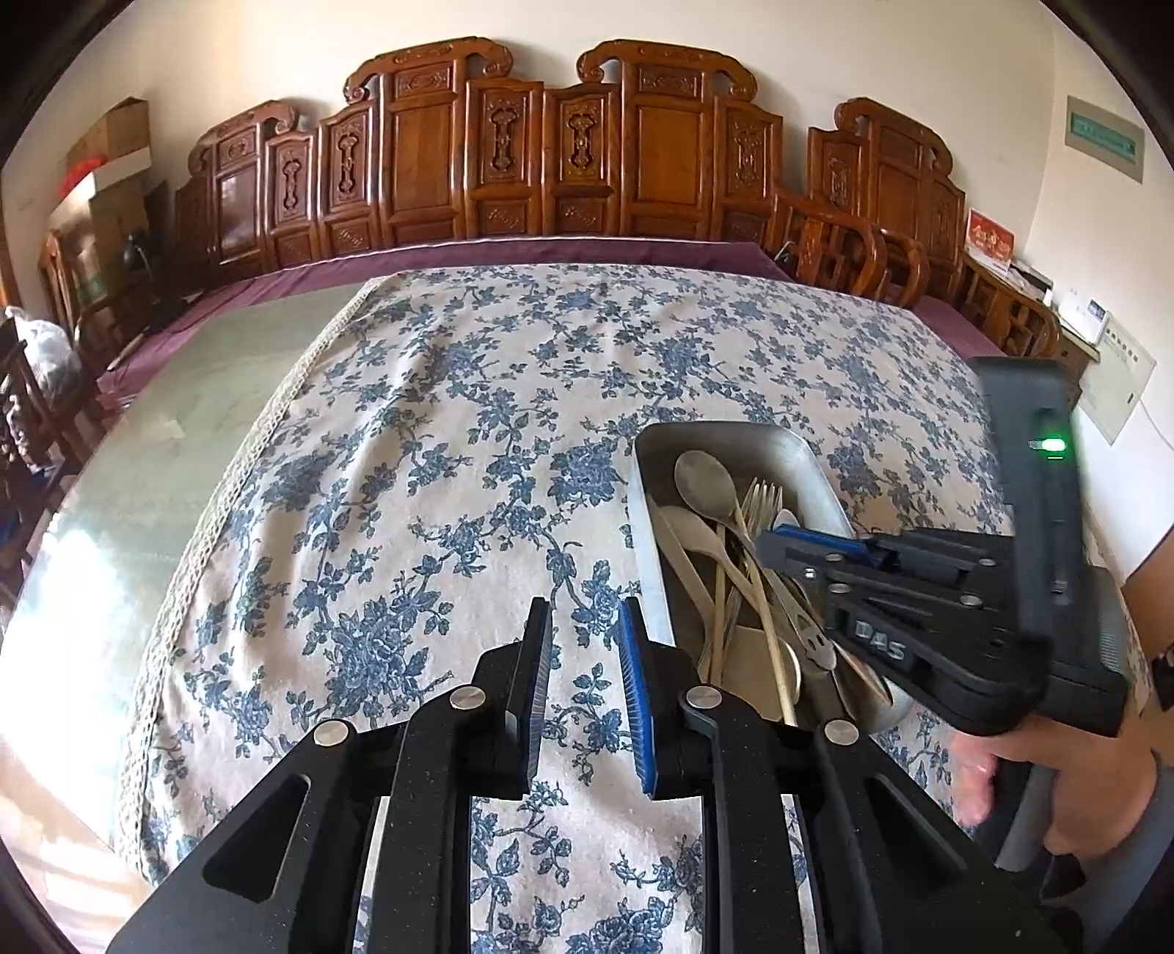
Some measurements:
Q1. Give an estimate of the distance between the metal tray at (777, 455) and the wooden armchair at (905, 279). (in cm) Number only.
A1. 93.3

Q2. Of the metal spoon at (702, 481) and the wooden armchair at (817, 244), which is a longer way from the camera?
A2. wooden armchair

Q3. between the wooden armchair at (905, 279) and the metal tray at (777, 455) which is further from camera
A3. wooden armchair

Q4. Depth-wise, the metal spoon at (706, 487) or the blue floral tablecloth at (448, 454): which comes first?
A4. metal spoon

